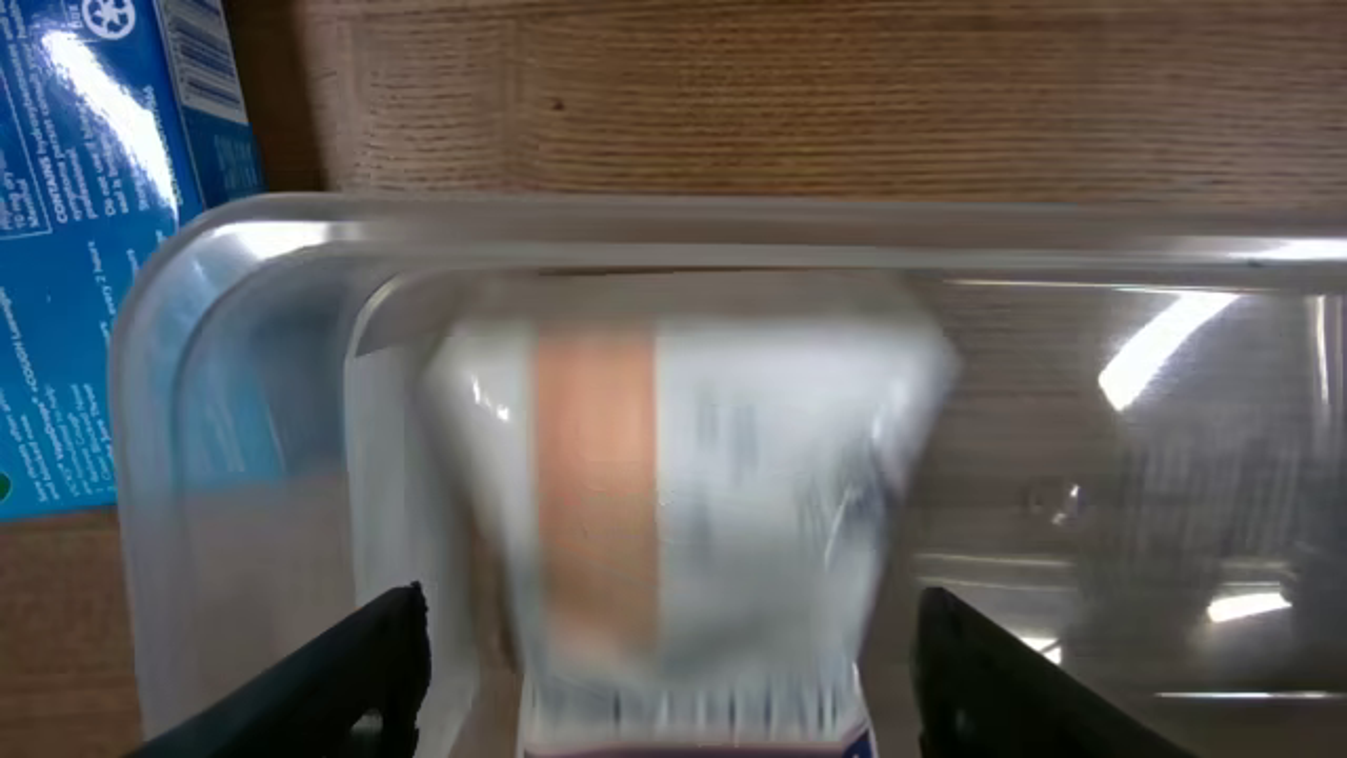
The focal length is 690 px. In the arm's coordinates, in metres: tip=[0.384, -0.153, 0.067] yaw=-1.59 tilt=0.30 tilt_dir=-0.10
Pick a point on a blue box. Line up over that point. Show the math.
Blue box: at (129, 150)
Spot straight below the gripper: (665, 465)
Error right in the image: about -0.101 m
Error up in the image: about 0.069 m
Image right, in the arm's axes = (cos(yaw), sin(yaw)) = (cos(-1.59), sin(-1.59)) = (-0.019, -1.000)
Image up, in the arm's axes = (-sin(yaw), cos(yaw)) = (1.000, -0.019)
Move = error right * image right + error up * image up = -0.101 * (-0.019, -1.000) + 0.069 * (1.000, -0.019) = (0.071, 0.100) m
New position = tip + move = (0.384, -0.153) + (0.071, 0.100) = (0.455, -0.053) m
Length of the move = sqrt(0.071^2 + 0.100^2) = 0.123 m
Lined up to begin with (within 0.02 m)? 0.123 >= 0.02, so no
